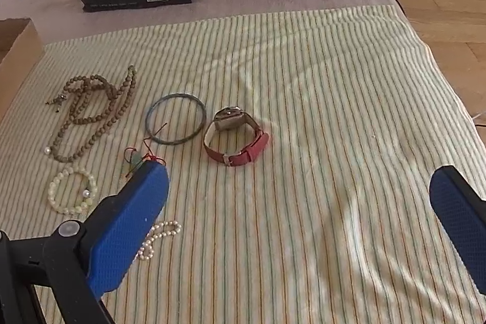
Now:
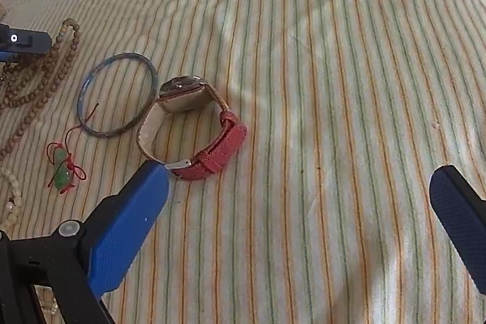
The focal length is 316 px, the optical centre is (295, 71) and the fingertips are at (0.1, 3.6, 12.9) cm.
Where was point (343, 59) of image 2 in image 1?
[320, 102]
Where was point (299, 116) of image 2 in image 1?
[296, 131]
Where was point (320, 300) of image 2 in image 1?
[317, 223]
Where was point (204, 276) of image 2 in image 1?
[249, 216]
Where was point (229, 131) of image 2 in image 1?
[261, 136]
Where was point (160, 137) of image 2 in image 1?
[213, 143]
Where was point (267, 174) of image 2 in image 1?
[282, 160]
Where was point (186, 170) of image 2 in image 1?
[238, 157]
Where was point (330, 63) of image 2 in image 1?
[312, 104]
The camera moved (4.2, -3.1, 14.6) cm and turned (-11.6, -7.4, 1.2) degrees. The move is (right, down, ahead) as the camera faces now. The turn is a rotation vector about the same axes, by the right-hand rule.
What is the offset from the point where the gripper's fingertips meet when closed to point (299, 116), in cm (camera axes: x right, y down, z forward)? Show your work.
Same point in image 1: (296, 131)
Lens distortion: small
With the camera's turn undone = (296, 131) rotated by (11.6, 7.4, -1.2) degrees = (337, 66)
Parallax in y = 66 - 116 = -50 px
Pixels from centre = 66 - 71 = -5 px
Depth = (focal length · move down - pixels from centre · move ahead) / parallax = (316 · (-3.1) - (-5) · 14.6) / (-50) = (-979.6 - (-73)) / (-50) = -906.6 / (-50) = 18.1 cm
Right of the camera = (x - centre x) · depth / focal length = (299 - 295) · 18.1 / 316 = 0.2 cm
Down from the camera = (y - centre y) · depth / focal length = (116 - 71) · 18.1 / 316 = 2.6 cm
Offset = (right, down, depth) - fingertips = (0.2, 2.6, 18.1) - (0.1, 3.6, 12.9) = (0.1, -1.0, 5.2) cm
Between the fingers? no
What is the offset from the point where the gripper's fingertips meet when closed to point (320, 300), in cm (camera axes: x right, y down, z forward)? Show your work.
Same point in image 1: (317, 223)
Lens distortion: too large to triangulate
Depth by eye ≈ 12.0 cm
Right of the camera ≈ 1.2 cm
Down from the camera ≈ 10.8 cm
Offset = (right, down, depth) - fingertips = (1.2, 10.8, 12.0) - (0.1, 3.6, 12.9) = (1.1, 7.2, -0.9) cm
Between the fingers? no
